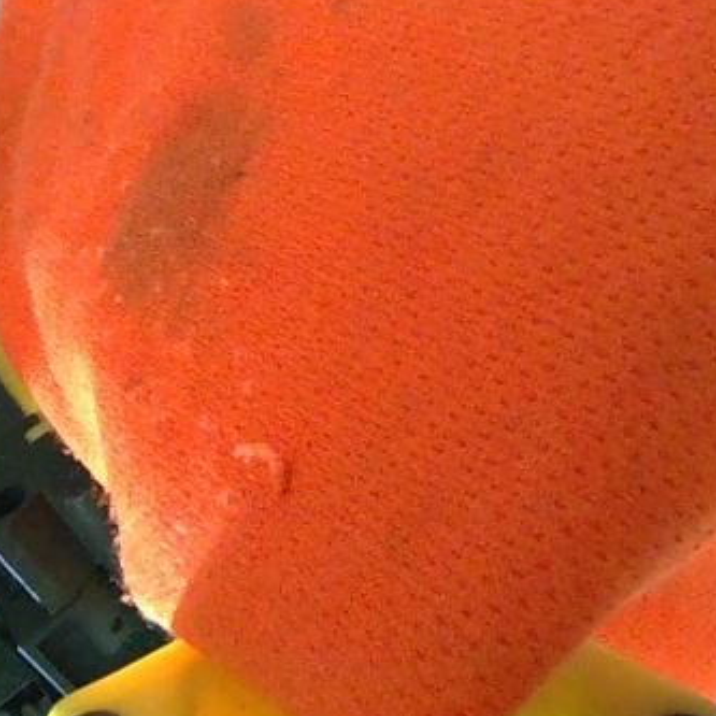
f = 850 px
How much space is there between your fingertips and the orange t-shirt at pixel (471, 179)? 0.053 meters
